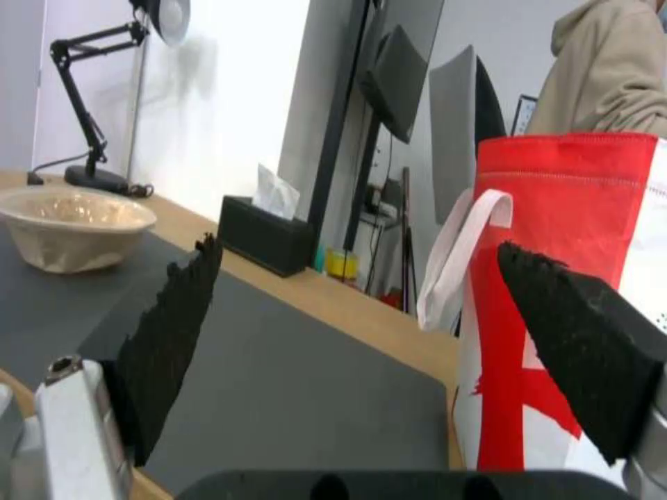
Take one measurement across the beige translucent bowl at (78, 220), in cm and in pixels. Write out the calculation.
Physical size ≈ 12.7 cm
Endpoints: (78, 188), (78, 271)
Apparent size = 271 - 188 = 83 px
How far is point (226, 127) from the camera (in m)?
0.999
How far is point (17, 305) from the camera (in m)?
0.397
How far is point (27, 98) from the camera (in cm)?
116.7
